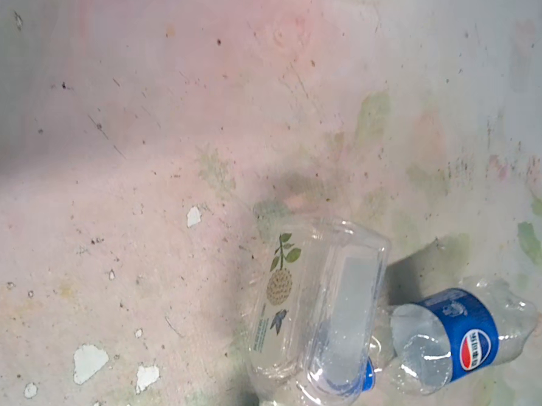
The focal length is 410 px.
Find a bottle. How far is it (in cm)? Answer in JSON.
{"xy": [319, 287], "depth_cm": 23.1}
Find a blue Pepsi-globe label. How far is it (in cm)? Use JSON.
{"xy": [465, 318], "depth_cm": 28.1}
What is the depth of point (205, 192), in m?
0.26
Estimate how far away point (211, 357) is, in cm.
25.9
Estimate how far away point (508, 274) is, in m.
0.39
